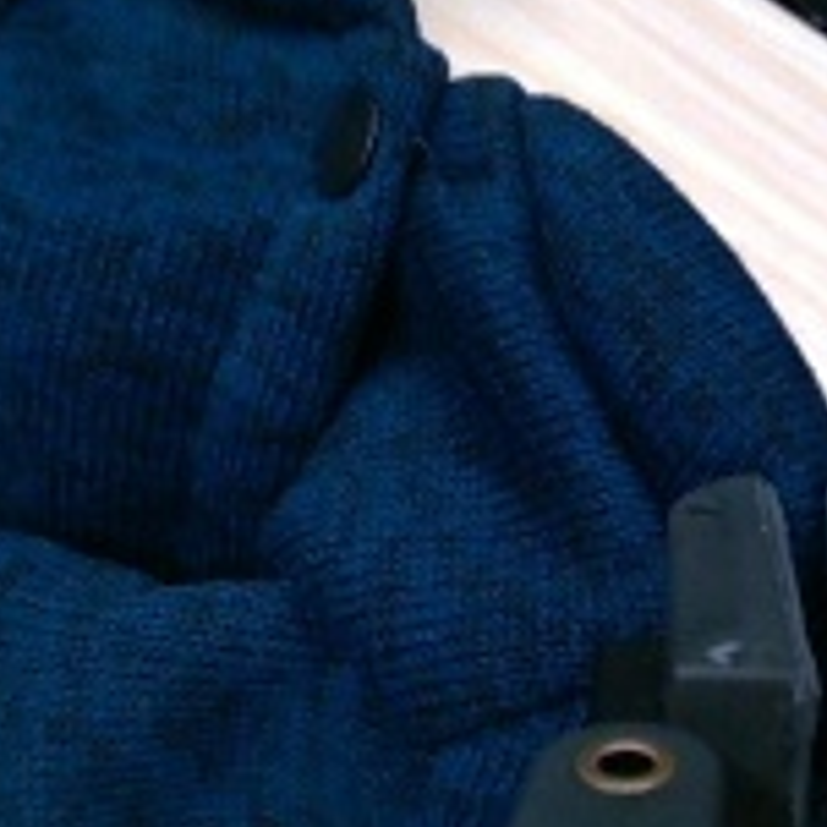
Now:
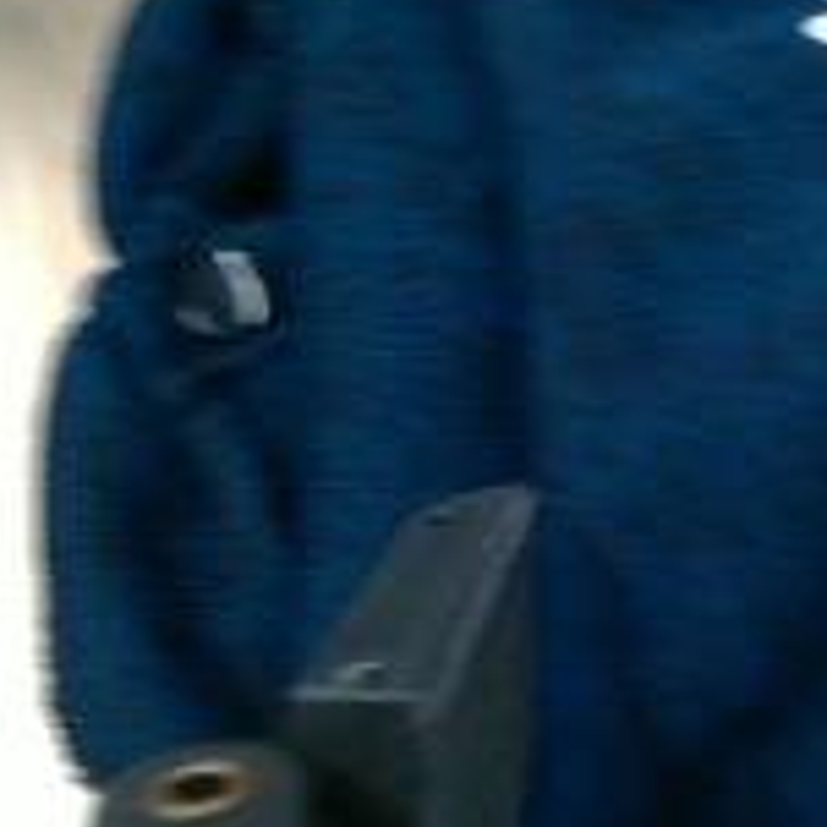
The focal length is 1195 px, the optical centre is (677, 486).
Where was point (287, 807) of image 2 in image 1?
on the gripper
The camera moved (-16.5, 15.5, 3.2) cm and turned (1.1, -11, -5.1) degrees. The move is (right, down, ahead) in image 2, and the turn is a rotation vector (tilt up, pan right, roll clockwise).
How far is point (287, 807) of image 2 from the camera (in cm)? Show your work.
In image 1: it moves with the camera, so can't triangulate
Depth by eye ≈ 6.3 cm
